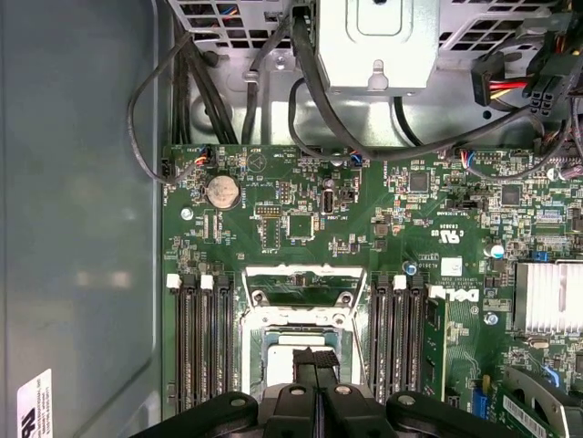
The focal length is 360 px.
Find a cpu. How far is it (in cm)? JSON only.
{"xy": [281, 360], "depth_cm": 22.3}
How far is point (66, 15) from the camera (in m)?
0.14
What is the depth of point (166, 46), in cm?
22.4
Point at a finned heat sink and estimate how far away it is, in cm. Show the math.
Location: (551, 297)
Edge pixels: (548, 263), (548, 331)
Size in the image = 331 − 263 = 68 px
Actual size ≈ 4.2 cm
Distance = focal length × actual size ÷ size in the image = 360 × 4.2 ÷ 68 = 22.2 cm
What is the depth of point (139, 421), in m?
0.21
